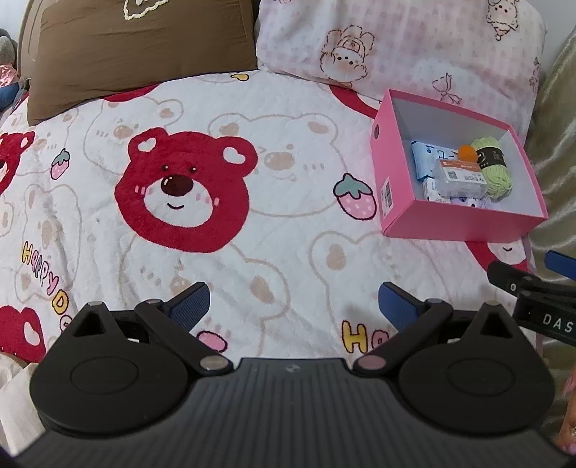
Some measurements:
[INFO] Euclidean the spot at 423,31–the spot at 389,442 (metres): 0.566
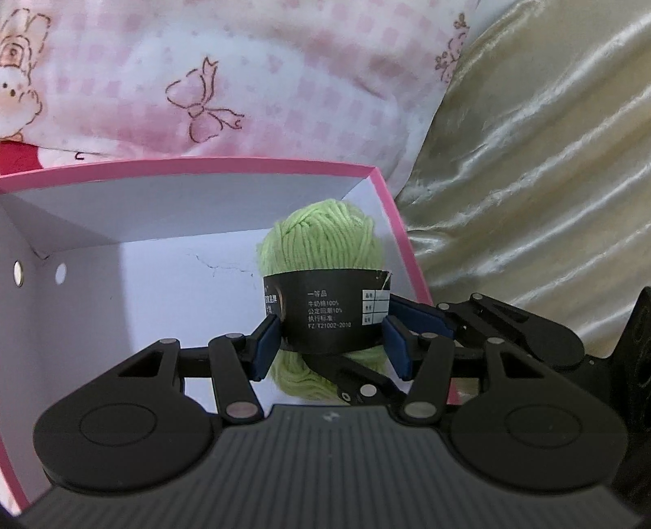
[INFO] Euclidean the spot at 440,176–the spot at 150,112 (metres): 0.563
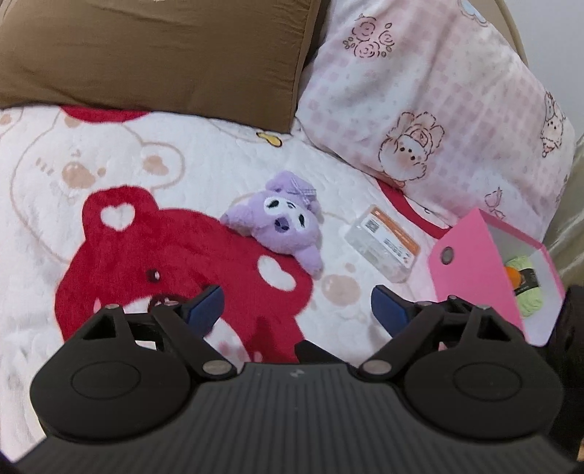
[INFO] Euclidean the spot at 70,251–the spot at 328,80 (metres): 0.387
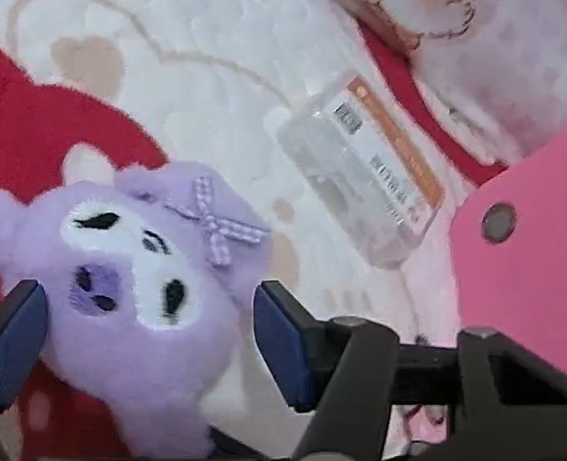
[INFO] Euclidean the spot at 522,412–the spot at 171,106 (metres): 0.213
